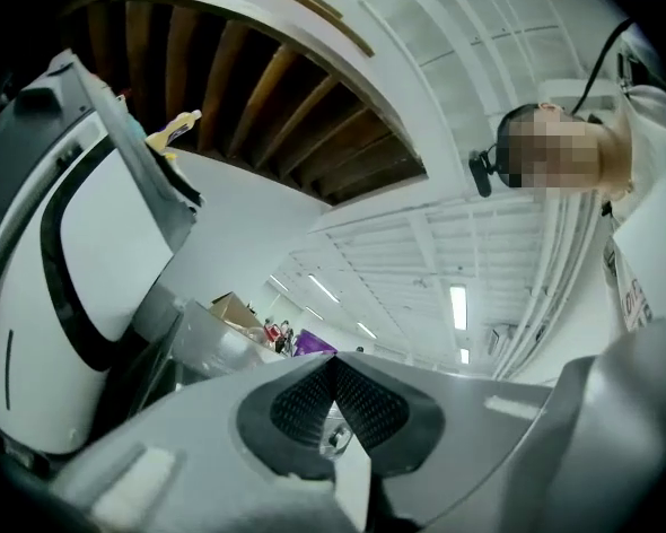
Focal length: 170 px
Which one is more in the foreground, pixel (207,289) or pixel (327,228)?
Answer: It's pixel (207,289).
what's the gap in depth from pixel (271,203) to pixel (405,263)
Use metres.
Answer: Pixel (405,263) sits 0.7 m further back.
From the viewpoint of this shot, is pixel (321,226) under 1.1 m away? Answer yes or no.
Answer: no
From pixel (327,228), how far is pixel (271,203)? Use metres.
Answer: Just about 0.9 m.
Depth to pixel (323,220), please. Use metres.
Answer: Pixel (323,220) sits about 2.3 m away.
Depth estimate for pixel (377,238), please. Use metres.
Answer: 2.3 m from the camera.
